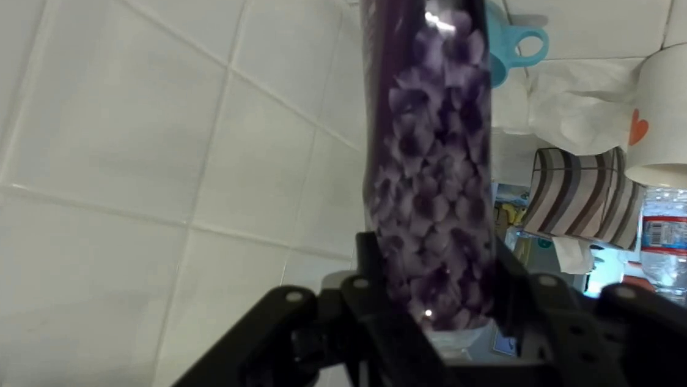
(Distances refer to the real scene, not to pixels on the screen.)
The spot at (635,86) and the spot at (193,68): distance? Between the spot at (635,86) and the spot at (193,68), the distance is 37.3 cm.
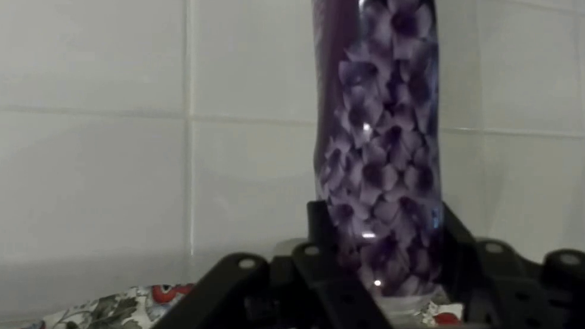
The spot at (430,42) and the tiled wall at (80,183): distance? Between the spot at (430,42) and the tiled wall at (80,183), the distance is 20.0 cm.
